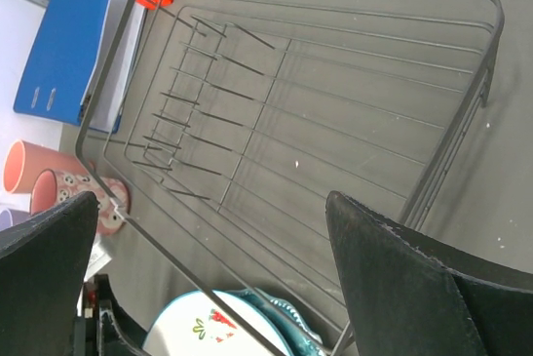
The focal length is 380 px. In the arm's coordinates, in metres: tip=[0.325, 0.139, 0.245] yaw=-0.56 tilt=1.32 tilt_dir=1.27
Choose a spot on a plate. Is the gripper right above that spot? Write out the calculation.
Plate: at (194, 336)
Going straight down, the gripper lands at: (408, 242)
Gap right in the picture: about -0.221 m
Gap up in the picture: about -0.086 m
Picture right, in the arm's axes = (cos(yaw), sin(yaw)) = (cos(-0.56), sin(-0.56)) = (0.847, -0.531)
Picture up, in the arm's axes = (-sin(yaw), cos(yaw)) = (0.531, 0.847)
Move = gap right * picture right + gap up * picture up = -0.221 * (0.847, -0.531) + (-0.086) * (0.531, 0.847) = (-0.233, 0.045) m
New position = tip + move = (0.325, 0.139) + (-0.233, 0.045) = (0.092, 0.184) m
Distance to move = sqrt((-0.233)^2 + 0.045^2) = 0.237 m
Lined up (within 0.02 m)? 0.237 >= 0.02, so no
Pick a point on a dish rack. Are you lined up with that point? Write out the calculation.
Dish rack: at (283, 90)
Going straight down, the gripper lands at: (408, 242)
Gap right in the picture: about -0.106 m
Gap up in the picture: about 0.172 m
Picture right, in the arm's axes = (cos(yaw), sin(yaw)) = (cos(-0.56), sin(-0.56)) = (0.847, -0.531)
Picture up, in the arm's axes = (-sin(yaw), cos(yaw)) = (0.531, 0.847)
Move = gap right * picture right + gap up * picture up = -0.106 * (0.847, -0.531) + 0.172 * (0.531, 0.847) = (0.002, 0.202) m
New position = tip + move = (0.325, 0.139) + (0.002, 0.202) = (0.327, 0.341) m
Distance to move = sqrt(0.002^2 + 0.202^2) = 0.202 m
Lined up (within 0.02 m)? 0.202 >= 0.02, so no
